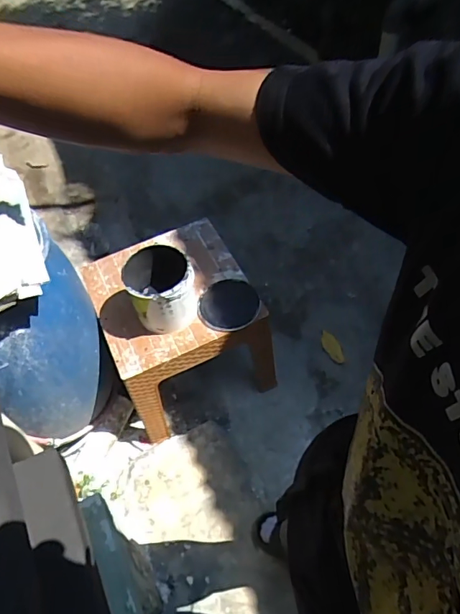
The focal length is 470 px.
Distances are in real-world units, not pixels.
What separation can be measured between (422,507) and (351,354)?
158.3 cm

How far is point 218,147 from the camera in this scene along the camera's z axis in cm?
36.2

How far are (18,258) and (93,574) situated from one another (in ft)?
2.112

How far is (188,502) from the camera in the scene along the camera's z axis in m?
1.494

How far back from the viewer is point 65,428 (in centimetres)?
141.6

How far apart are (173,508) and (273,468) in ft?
1.150

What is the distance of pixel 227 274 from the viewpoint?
4.872ft

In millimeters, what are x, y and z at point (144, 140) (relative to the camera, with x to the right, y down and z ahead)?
(-64, -124, 347)

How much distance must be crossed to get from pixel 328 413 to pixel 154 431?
0.629 meters

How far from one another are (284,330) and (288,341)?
5.2cm

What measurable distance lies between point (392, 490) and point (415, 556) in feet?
0.148

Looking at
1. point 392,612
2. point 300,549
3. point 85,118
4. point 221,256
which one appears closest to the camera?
point 85,118

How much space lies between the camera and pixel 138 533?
1.423 metres

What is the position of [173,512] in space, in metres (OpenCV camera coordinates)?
(-0.179, 0.652, 1.472)

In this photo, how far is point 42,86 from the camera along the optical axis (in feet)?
0.896

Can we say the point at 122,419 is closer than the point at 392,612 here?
No

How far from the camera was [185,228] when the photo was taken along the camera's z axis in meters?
1.603

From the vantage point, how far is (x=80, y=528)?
0.717 m

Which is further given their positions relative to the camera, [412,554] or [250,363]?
[250,363]

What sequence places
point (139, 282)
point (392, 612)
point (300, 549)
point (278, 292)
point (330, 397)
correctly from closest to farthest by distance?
point (392, 612) < point (300, 549) < point (139, 282) < point (330, 397) < point (278, 292)

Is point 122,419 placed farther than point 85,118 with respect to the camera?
Yes

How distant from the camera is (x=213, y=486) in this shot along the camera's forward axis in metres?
1.506

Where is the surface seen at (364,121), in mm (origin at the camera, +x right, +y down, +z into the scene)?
(80, -111, 278)
